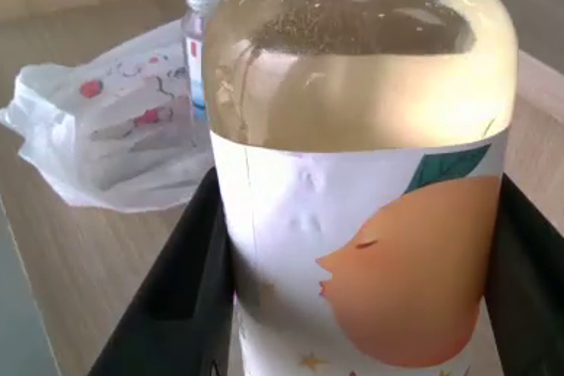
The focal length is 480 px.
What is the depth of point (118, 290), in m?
0.446
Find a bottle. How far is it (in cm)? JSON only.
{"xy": [360, 185], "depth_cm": 8.2}
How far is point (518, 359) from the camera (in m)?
0.088
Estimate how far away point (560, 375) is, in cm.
7.1
